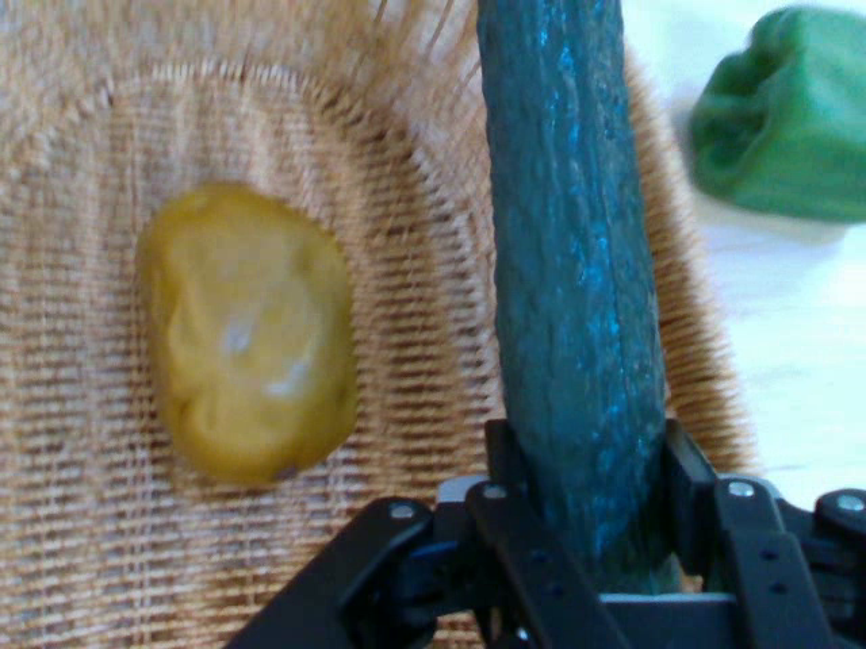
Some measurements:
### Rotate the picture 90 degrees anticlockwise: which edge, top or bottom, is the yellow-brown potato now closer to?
bottom

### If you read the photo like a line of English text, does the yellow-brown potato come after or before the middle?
before

